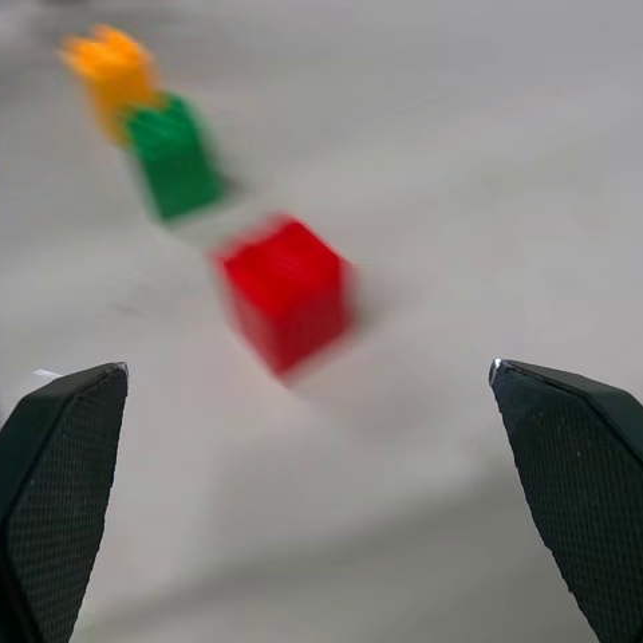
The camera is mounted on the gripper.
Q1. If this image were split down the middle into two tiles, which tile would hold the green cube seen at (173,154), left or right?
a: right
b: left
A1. b

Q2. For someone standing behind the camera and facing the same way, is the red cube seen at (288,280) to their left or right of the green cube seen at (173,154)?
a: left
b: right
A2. b

